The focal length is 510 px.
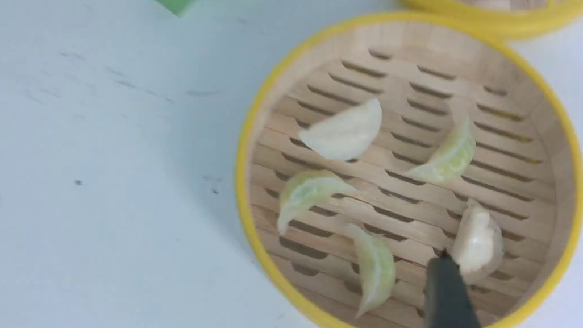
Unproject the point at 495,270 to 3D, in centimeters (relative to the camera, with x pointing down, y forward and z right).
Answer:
(6.9, 32.7, 13.3)

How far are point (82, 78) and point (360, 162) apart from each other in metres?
0.234

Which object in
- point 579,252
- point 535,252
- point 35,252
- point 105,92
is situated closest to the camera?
point 535,252

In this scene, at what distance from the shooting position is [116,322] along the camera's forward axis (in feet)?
1.227

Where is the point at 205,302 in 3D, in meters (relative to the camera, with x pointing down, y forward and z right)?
(0.099, 0.372, -0.061)

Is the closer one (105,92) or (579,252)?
(579,252)

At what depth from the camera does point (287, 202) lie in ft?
1.095

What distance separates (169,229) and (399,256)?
0.170m

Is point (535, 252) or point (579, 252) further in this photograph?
point (579, 252)

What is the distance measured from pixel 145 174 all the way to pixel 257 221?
0.359 ft

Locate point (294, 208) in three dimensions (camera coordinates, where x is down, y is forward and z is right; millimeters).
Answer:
(29, 339, 2)

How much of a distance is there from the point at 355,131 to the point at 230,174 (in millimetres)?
107

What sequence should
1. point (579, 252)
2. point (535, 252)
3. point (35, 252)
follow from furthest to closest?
1. point (35, 252)
2. point (579, 252)
3. point (535, 252)

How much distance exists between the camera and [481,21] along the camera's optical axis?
378 millimetres

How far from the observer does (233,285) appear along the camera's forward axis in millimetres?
374

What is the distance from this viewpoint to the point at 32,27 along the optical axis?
17.44 inches

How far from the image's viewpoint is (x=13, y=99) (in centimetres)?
42.7

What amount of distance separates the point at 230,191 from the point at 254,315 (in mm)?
92

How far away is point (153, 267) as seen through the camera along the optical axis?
0.383m

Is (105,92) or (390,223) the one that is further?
(105,92)

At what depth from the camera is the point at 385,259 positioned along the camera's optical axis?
0.328 metres

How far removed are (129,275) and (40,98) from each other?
16.2cm

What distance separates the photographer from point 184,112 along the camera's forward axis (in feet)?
1.356
